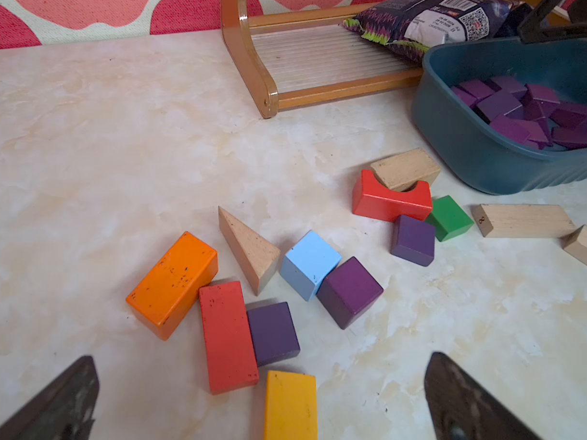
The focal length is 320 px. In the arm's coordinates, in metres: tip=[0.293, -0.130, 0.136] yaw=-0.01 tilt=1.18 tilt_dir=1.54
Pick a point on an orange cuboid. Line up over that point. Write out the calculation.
Orange cuboid: at (162, 298)
Where the gripper would land: (245, 426)
Offset right in the image ≈ -0.055 m
Offset up in the image ≈ 0.059 m
Image right, in the arm's axes = (cos(yaw), sin(yaw)) = (cos(-0.01), sin(-0.01)) = (1.000, -0.010)
Image up, in the arm's axes = (-sin(yaw), cos(yaw)) = (0.010, 1.000)
Move = offset right · image right + offset up · image up = -0.055 · (1.000, -0.010) + 0.059 · (0.010, 1.000) = (-0.054, 0.060) m
New position = tip + move = (0.293, -0.130) + (-0.054, 0.060) = (0.239, -0.070) m
Distance to move = √((-0.054)² + 0.060²) = 0.081 m
Already lined up (within 0.02 m)? 0.081 ≥ 0.02, so no
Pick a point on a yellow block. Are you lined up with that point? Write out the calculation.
Yellow block: at (290, 429)
Where the gripper would land: (245, 426)
Offset right in the image ≈ 0.024 m
Offset up in the image ≈ -0.003 m
Image right, in the arm's axes = (cos(yaw), sin(yaw)) = (cos(-0.01), sin(-0.01)) = (1.000, -0.010)
Image up, in the arm's axes = (-sin(yaw), cos(yaw)) = (0.010, 1.000)
Move = offset right · image right + offset up · image up = 0.024 · (1.000, -0.010) + (-0.003) · (0.010, 1.000) = (0.024, -0.003) m
New position = tip + move = (0.293, -0.130) + (0.024, -0.003) = (0.317, -0.133) m
Distance to move = √(0.024² + (-0.003)²) = 0.024 m
Lined up (within 0.02 m)? 0.024 ≥ 0.02, so no
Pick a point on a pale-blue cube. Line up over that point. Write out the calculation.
Pale-blue cube: at (312, 258)
Where the gripper would land: (245, 426)
Offset right in the image ≈ 0.044 m
Offset up in the image ≈ 0.088 m
Image right, in the arm's axes = (cos(yaw), sin(yaw)) = (cos(-0.01), sin(-0.01)) = (1.000, -0.010)
Image up, in the arm's axes = (-sin(yaw), cos(yaw)) = (0.010, 1.000)
Move = offset right · image right + offset up · image up = 0.044 · (1.000, -0.010) + 0.088 · (0.010, 1.000) = (0.045, 0.088) m
New position = tip + move = (0.293, -0.130) + (0.045, 0.088) = (0.338, -0.042) m
Distance to move = √(0.045² + 0.088²) = 0.099 m
Already lined up (within 0.02 m)? 0.099 ≥ 0.02, so no
